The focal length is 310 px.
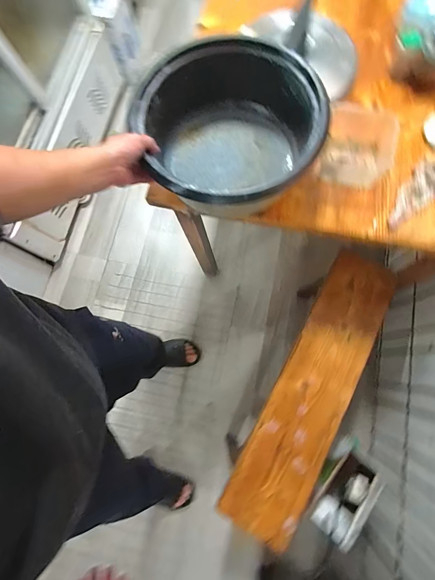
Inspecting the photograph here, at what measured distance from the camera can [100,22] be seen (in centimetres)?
126.5

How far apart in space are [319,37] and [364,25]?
19.0 cm

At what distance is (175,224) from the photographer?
1.356 m

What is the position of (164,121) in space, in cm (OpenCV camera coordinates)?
(-11.2, -36.0, 65.8)

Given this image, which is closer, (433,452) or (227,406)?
(433,452)

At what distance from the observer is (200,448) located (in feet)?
3.930

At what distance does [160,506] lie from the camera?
1150 millimetres

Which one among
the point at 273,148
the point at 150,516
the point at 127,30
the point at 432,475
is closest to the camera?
the point at 273,148

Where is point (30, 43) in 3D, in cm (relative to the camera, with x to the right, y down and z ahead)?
(-85.6, -113.6, 144.9)

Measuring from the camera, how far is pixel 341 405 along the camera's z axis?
82.9 centimetres

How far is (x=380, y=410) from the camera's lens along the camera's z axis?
3.391 feet

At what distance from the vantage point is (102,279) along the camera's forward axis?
4.578ft

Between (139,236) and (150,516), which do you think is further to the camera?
(139,236)

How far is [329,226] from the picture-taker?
0.638m

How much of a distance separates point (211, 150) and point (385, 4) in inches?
23.30

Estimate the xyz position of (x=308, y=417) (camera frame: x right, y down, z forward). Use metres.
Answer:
(0.247, 0.343, 0.844)

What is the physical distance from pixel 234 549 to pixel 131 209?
4.705 ft

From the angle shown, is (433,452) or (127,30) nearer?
(433,452)

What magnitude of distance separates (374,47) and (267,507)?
122.7 cm

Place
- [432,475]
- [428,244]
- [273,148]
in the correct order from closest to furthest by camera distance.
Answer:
[428,244]
[273,148]
[432,475]

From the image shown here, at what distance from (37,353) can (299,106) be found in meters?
0.677

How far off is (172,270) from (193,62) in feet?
2.792

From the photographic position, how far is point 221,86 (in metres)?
0.634
